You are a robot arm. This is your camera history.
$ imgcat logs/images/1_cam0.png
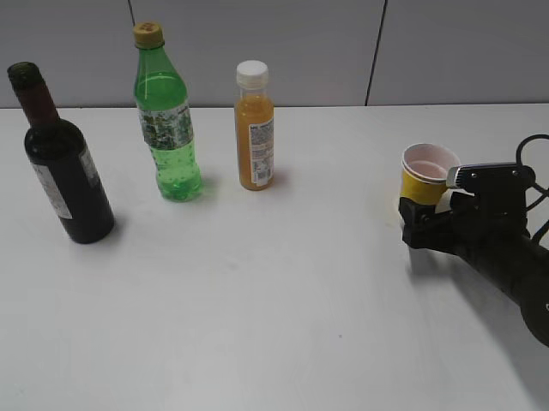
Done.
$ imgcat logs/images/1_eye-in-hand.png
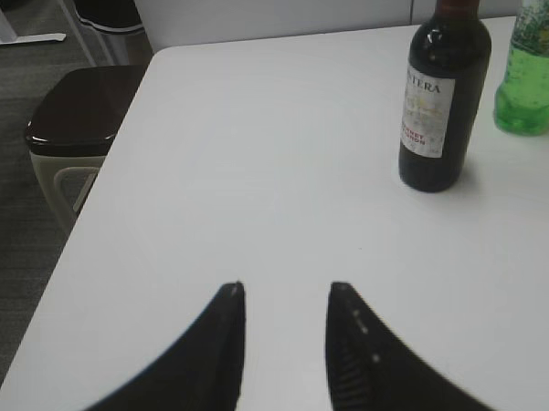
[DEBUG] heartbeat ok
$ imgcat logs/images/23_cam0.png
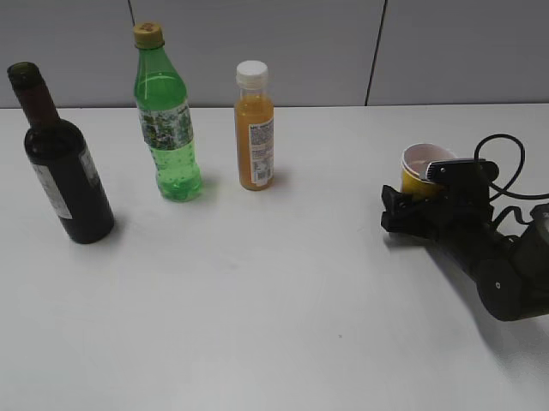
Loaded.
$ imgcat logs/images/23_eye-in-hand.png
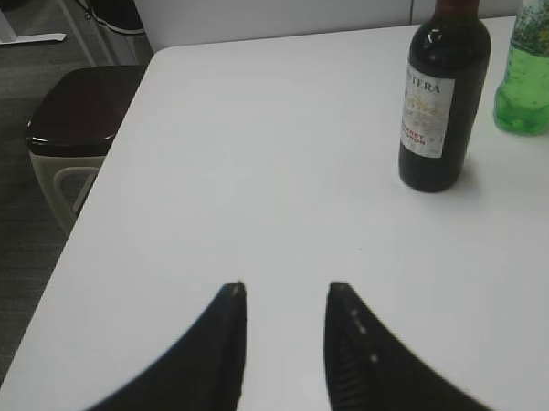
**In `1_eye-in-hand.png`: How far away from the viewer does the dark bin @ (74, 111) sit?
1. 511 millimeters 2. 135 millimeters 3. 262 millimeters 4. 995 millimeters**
4.

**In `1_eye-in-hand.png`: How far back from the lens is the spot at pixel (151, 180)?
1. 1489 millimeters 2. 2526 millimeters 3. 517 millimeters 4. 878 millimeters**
3.

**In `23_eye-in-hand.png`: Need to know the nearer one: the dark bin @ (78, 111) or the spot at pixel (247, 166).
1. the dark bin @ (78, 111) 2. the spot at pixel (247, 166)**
2.

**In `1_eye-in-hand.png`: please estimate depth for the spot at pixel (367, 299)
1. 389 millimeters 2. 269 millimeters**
1.

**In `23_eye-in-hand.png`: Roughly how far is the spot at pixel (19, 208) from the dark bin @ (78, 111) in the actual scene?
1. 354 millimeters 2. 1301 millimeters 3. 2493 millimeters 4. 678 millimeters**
4.

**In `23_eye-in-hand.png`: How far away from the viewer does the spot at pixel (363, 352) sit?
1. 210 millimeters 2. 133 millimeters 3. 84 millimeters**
3.

